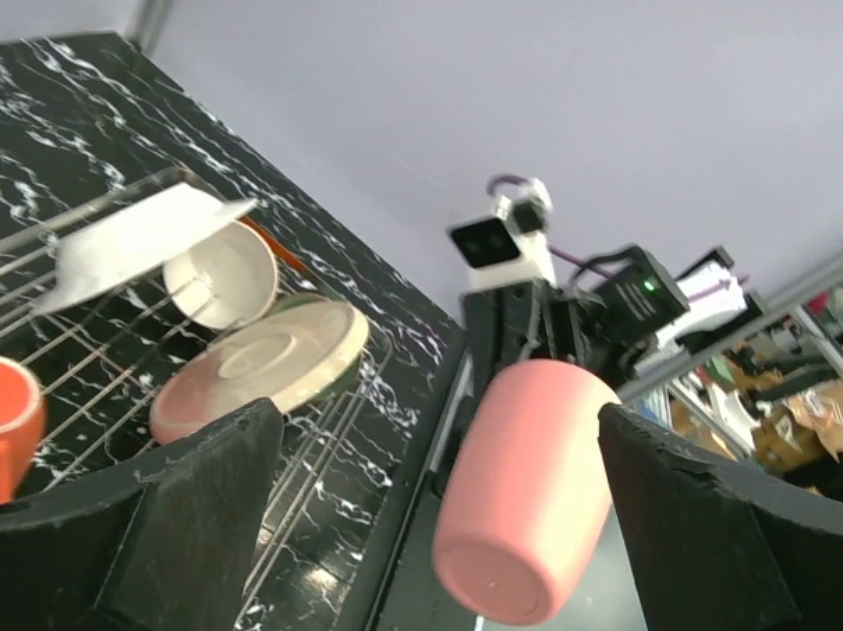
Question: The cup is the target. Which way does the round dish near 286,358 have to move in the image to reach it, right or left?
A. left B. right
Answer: A

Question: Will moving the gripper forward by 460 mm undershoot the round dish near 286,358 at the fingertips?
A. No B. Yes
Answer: A

